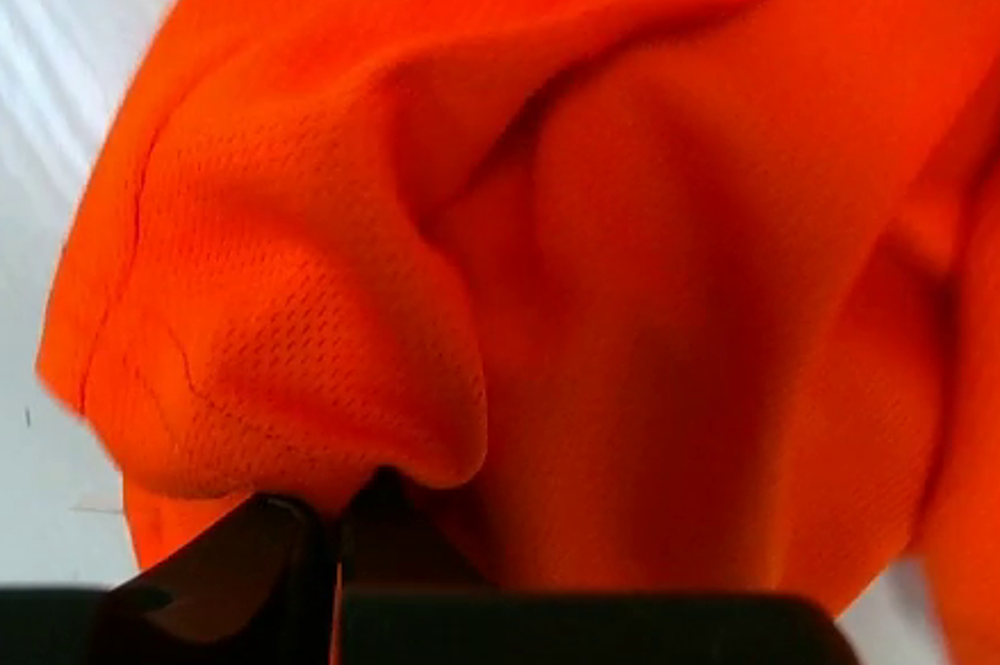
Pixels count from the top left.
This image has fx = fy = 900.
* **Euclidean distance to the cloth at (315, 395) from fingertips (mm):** 40
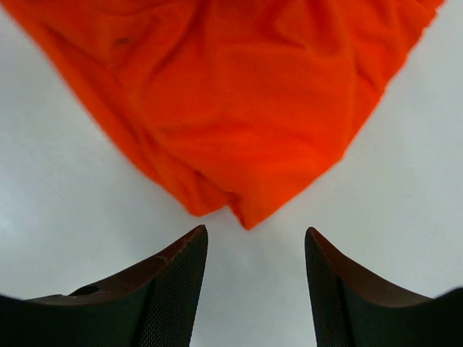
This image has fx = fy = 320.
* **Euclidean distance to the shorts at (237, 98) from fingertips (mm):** 111
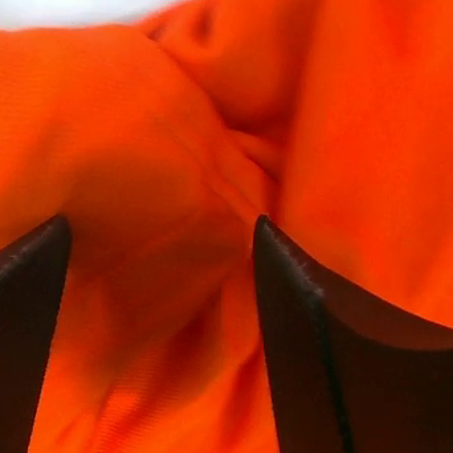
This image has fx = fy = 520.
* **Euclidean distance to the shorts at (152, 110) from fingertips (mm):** 34
